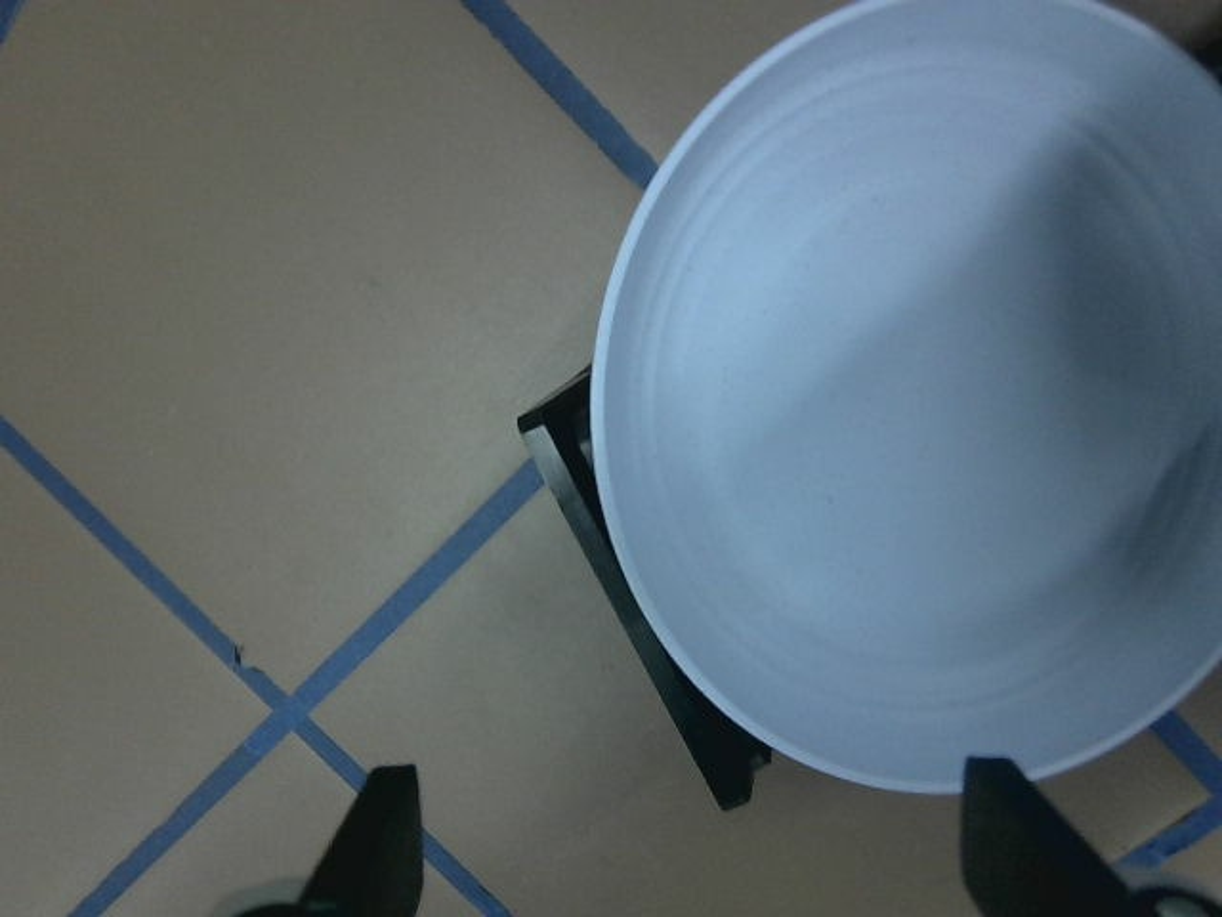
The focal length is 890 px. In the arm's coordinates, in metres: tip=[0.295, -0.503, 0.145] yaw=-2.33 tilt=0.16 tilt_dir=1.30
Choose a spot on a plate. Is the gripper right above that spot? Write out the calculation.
Plate: at (905, 400)
Spot straight below the gripper: (700, 655)
Gap right in the image ≈ 0.055 m
Gap up in the image ≈ 0.056 m
Image right, in the arm's axes = (cos(yaw), sin(yaw)) = (cos(-2.33), sin(-2.33)) = (-0.688, -0.725)
Image up, in the arm's axes = (-sin(yaw), cos(yaw)) = (0.725, -0.688)
Move = gap right * image right + gap up * image up = 0.055 * (-0.688, -0.725) + 0.056 * (0.725, -0.688) = (0.003, -0.078) m
Goal = tip + move = (0.295, -0.503) + (0.003, -0.078) = (0.298, -0.581) m
Length of the move = sqrt(0.003^2 + (-0.078)^2) = 0.078 m
Lined up (within 0.02 m)? 0.078 >= 0.02, so no
